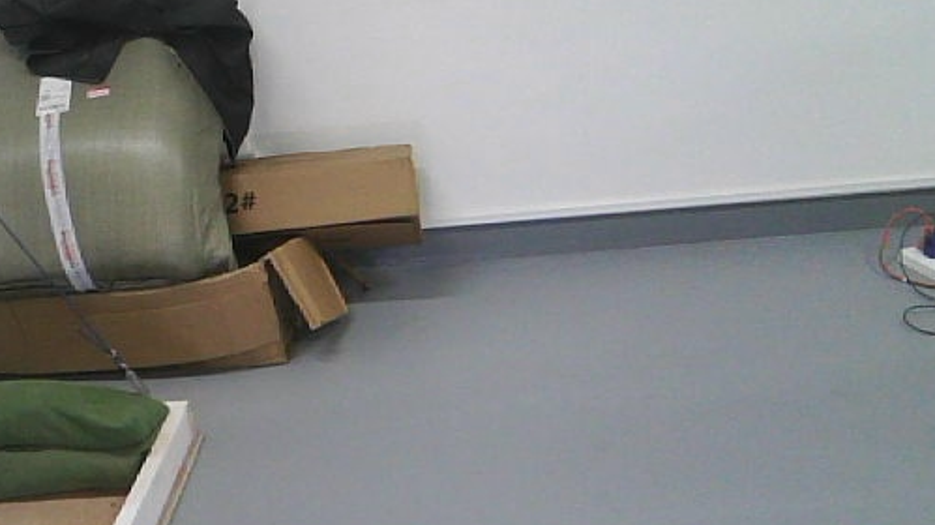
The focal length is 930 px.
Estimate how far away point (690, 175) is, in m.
2.40
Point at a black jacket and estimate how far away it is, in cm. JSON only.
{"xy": [70, 6], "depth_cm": 204.0}
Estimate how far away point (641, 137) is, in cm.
236.6
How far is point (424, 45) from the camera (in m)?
2.31
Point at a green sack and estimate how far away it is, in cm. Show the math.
Position in the image: (6, 413)
Opposite edges: (33, 382), (35, 447)
Apparent size = √((35 - 33)² + (447 - 382)²) = 65 px
Physical size ≈ 12.3 cm
Distance = focal length × physical size / apparent size = 930 × 12.3 / 65 = 176.0 cm
